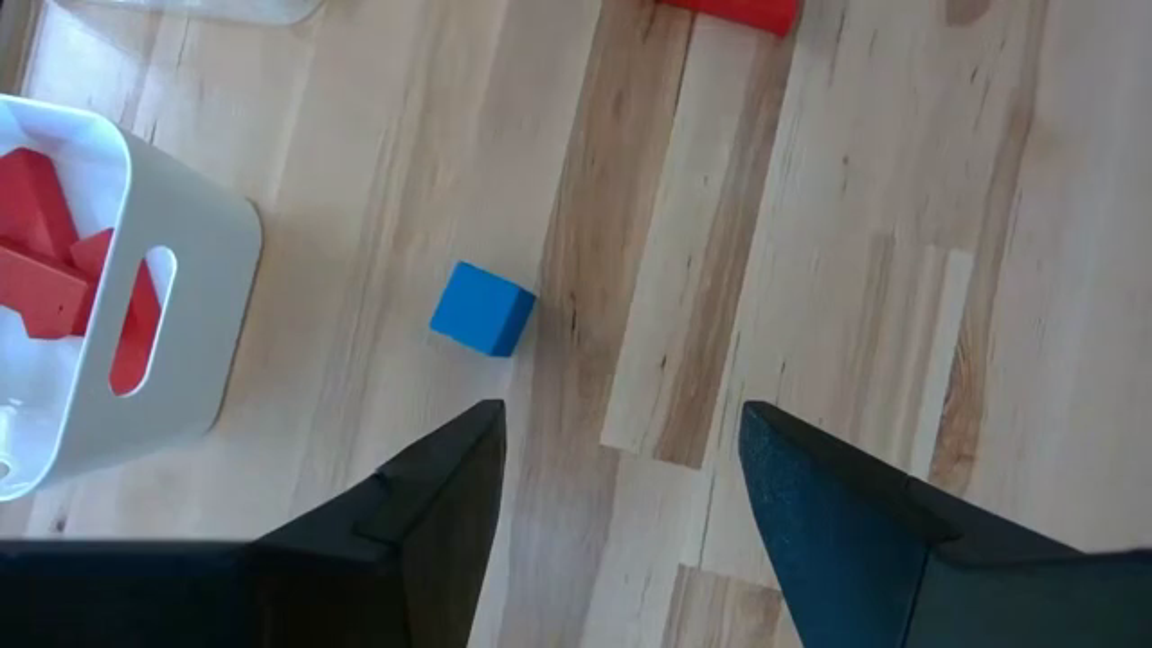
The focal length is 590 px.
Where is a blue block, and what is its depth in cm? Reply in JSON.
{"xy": [481, 308], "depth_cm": 23.4}
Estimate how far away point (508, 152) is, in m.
0.27
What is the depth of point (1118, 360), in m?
0.23
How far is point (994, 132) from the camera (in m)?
0.24
